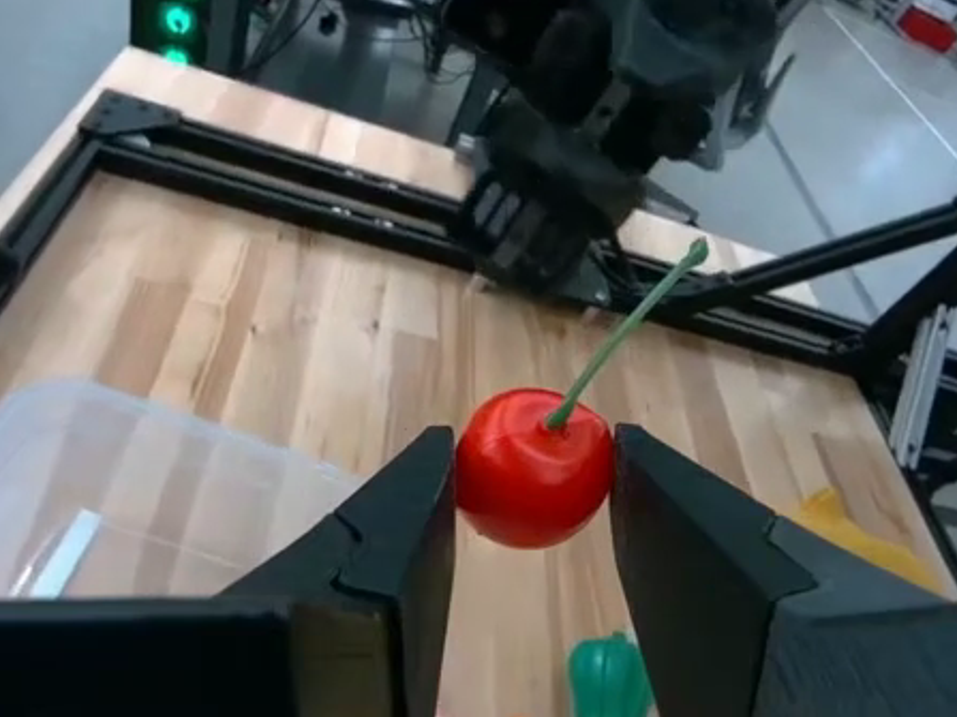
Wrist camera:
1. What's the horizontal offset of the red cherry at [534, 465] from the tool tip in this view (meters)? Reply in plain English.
The left/right gap between the gripper fingers and the red cherry at [534, 465] measures 0.003m to the left.
